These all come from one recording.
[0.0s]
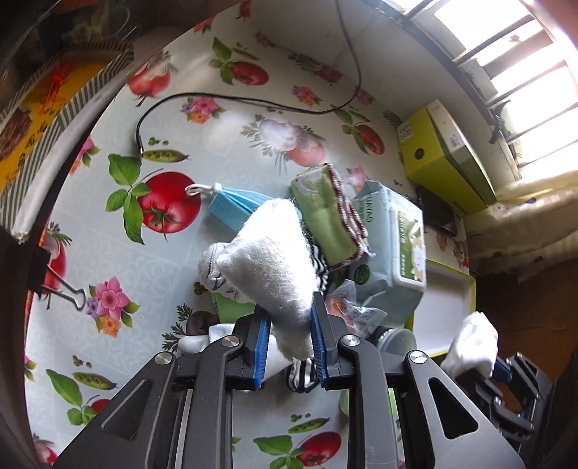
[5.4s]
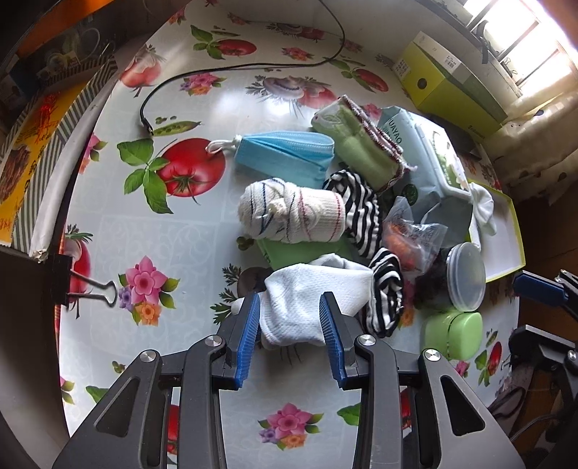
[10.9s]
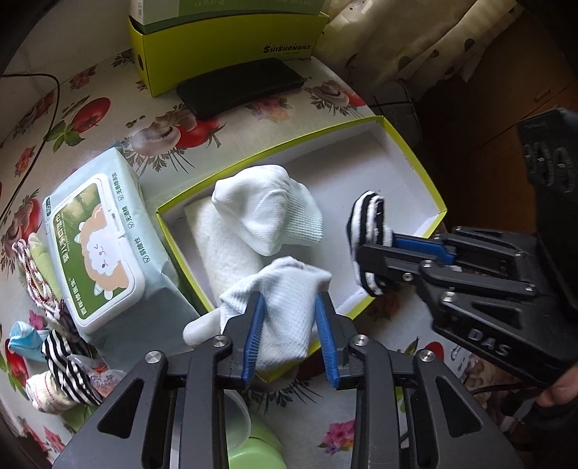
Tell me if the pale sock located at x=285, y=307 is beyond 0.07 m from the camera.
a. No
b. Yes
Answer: b.
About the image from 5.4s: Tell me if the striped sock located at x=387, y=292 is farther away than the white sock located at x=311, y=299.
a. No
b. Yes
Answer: b.
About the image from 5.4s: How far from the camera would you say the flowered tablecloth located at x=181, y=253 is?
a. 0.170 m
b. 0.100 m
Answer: a.
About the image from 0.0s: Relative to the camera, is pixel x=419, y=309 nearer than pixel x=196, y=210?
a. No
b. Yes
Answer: a.
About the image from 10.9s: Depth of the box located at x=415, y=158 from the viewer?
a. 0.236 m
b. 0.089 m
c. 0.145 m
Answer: a.
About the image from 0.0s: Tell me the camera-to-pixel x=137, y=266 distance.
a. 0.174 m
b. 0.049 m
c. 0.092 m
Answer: a.
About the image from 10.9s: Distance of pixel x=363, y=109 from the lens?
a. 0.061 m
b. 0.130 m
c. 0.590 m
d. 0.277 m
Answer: d.
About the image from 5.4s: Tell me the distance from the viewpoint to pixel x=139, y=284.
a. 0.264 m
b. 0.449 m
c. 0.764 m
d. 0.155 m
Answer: d.
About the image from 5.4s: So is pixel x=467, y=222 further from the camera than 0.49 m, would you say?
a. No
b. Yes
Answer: a.
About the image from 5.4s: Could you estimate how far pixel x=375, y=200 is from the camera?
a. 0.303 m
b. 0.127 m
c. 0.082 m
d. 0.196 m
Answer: d.
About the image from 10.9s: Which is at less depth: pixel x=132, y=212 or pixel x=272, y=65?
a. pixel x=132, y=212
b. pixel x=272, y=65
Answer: a.
